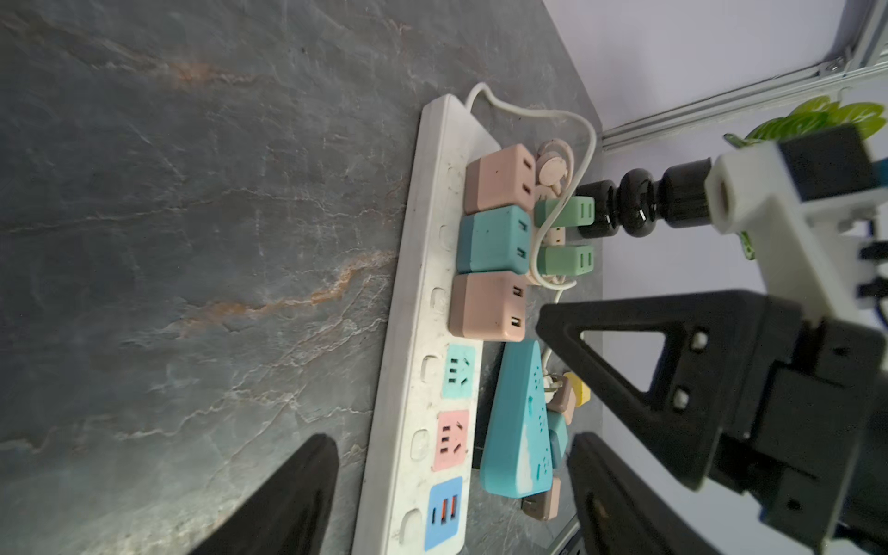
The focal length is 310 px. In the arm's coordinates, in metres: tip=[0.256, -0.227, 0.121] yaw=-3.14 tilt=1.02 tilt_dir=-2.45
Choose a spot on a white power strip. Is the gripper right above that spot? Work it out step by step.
White power strip: pixel (402, 525)
Where the gripper would land: (448, 449)
Error right in the image ≈ 0.053 m (measured in the arm's xy plane; from this camera angle, the point appears left of the landing spot)
Error up in the image ≈ -0.073 m
Image right, in the arm's axes = (cos(yaw), sin(yaw)) = (cos(-3.14), sin(-3.14)) = (-1.000, -0.002)
Image up, in the arm's axes = (-sin(yaw), cos(yaw)) = (0.002, -1.000)
Move = error right · image right + error up · image up = 0.053 · (-1.000, -0.002) + (-0.073) · (0.002, -1.000) = (-0.053, 0.073) m
Goal = tip + move = (0.256, -0.227) + (-0.053, 0.073) = (0.203, -0.154) m
Length of the move = √((-0.053)² + 0.073²) = 0.090 m
Lined up (within 0.02 m)? 0.090 ≥ 0.02, so no
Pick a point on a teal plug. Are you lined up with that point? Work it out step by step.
Teal plug: pixel (495, 232)
Where the gripper would land: (448, 449)
Error right in the image ≈ 0.099 m
Error up in the image ≈ 0.087 m
Image right, in the arm's axes = (cos(yaw), sin(yaw)) = (cos(-3.14), sin(-3.14)) = (-1.000, -0.002)
Image up, in the arm's axes = (-sin(yaw), cos(yaw)) = (0.002, -1.000)
Move = error right · image right + error up · image up = 0.099 · (-1.000, -0.002) + 0.087 · (0.002, -1.000) = (-0.099, -0.087) m
Goal = tip + move = (0.256, -0.227) + (-0.099, -0.087) = (0.157, -0.314) m
Length of the move = √((-0.099)² + (-0.087)²) = 0.132 m
Lined up (within 0.02 m)? 0.132 ≥ 0.02, so no
